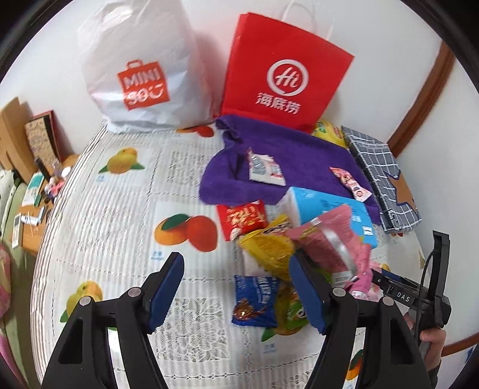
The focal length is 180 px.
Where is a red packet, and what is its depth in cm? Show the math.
Location: (241, 220)
Opposite edges: (220, 224), (265, 212)
Apparent size = √((265 − 220)² + (224 − 212)²) = 47 px
Physical size ≈ 6.5 cm
Distance = focal length × physical size / apparent size = 180 × 6.5 / 47 = 24.9 cm
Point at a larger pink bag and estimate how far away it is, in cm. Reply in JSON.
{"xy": [326, 242], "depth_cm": 16.5}
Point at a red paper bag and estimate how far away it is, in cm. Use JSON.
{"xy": [284, 75], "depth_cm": 28.5}
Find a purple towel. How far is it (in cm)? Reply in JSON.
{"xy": [287, 162], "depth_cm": 36.1}
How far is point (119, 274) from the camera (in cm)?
17.6
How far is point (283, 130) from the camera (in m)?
0.386
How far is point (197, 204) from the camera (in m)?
0.258
